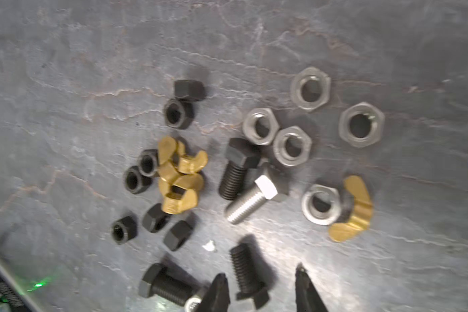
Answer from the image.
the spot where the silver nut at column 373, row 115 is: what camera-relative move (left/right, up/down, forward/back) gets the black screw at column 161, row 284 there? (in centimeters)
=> 14.9 right, then 12.3 up, then 5.9 back
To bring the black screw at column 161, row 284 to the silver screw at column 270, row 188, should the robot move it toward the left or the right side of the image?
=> right
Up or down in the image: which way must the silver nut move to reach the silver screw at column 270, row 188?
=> down
